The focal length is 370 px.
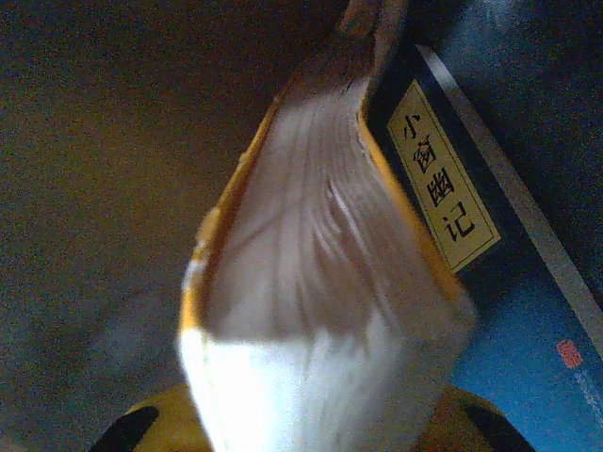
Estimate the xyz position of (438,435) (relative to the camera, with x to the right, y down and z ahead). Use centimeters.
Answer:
(2.0, 3.1, 5.5)

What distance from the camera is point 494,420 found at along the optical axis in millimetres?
59

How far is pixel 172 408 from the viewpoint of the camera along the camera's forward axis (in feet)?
0.207

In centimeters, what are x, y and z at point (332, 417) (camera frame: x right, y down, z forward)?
(0.4, 2.7, 5.3)

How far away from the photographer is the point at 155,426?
0.058 metres

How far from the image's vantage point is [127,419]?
60 mm

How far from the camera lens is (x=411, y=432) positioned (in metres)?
0.057

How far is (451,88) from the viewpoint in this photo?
128mm

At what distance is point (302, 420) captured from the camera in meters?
0.053

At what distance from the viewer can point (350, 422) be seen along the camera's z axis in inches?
2.10

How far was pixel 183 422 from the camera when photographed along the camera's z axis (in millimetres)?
59
